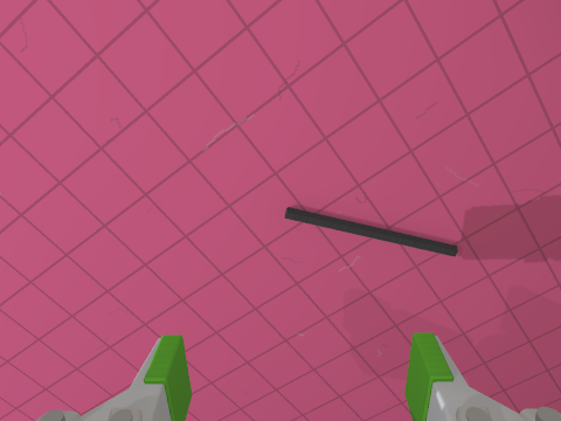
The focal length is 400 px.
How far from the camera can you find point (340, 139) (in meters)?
0.164

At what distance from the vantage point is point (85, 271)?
193 mm

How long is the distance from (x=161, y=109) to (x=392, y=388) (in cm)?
18.8

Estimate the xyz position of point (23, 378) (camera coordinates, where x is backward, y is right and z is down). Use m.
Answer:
(-0.223, -0.139, 0.091)

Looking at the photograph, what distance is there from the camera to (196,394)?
0.743ft

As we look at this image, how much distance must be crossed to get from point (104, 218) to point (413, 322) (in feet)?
0.513

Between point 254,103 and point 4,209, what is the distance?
0.120 metres

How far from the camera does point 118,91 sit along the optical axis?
0.516 ft

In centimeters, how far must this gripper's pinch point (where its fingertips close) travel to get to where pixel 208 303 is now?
9.2

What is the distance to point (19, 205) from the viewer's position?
0.586 feet

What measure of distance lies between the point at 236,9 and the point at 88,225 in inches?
4.39

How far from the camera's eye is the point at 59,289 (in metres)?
0.197

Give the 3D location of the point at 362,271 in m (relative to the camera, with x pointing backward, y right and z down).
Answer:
(-0.191, 0.039, 0.029)

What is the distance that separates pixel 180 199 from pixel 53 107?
0.060 m

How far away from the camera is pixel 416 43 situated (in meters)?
0.148

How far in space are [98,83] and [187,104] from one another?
0.034m

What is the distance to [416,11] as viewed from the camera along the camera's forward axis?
14.3 cm

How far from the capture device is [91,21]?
147 millimetres

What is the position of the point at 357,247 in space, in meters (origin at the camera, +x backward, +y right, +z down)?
(-0.185, 0.036, 0.017)
